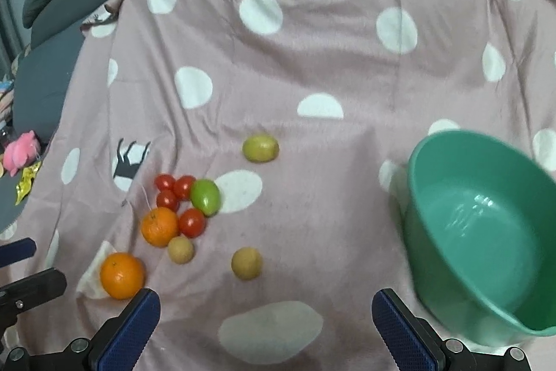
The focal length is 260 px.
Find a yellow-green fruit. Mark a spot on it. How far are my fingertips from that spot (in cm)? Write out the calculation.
Where the fingertips would meet: pixel (268, 287), depth ≈ 12.9 cm
Yellow-green fruit: pixel (261, 147), depth ≈ 31.6 cm
Forward = object depth − fingertip depth = 31.6 − 12.9 = 18.7 cm
Right of the fingertips ≈ -0.7 cm
Down from the fingertips ≈ -12.0 cm
Straight-line distance = √(forward² + right² + down²) = √(18.7² + (-0.7)² + (-12.0)²) = 22.2 cm
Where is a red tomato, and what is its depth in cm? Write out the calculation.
Pixel: (191, 222)
Edge pixels: (185, 210), (198, 236)
Size in the image = √((198 − 185)² + (236 − 210)²) = 29 px
Real size ≈ 2.9 cm
Depth = focal length × real size / size in the image = 260 × 2.9 / 29 = 26.0 cm
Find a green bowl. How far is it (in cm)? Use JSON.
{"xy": [463, 245], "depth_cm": 20.4}
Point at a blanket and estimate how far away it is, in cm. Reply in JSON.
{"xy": [355, 42], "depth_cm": 30.0}
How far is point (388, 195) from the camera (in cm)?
21.7
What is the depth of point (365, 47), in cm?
30.1
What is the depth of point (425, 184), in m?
0.213
